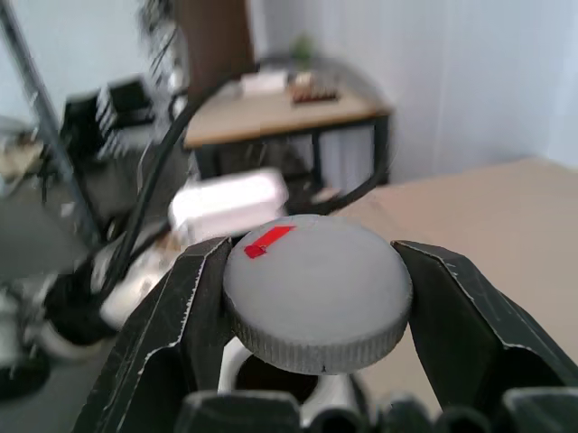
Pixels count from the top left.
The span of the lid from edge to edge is 45 mm.
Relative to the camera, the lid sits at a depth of 85 mm.
